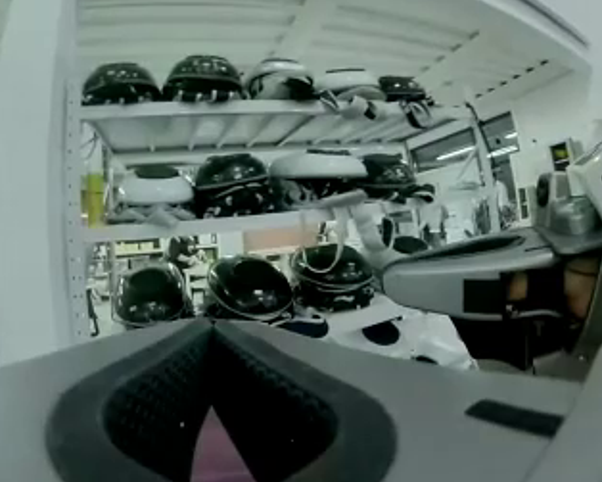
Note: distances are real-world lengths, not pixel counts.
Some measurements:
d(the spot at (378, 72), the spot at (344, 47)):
0.76 m
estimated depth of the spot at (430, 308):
0.18 m
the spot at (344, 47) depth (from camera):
2.32 m
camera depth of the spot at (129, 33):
1.46 m
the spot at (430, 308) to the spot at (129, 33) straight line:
2.32 m
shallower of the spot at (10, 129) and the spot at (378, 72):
the spot at (10, 129)
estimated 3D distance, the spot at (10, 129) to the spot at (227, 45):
1.92 m
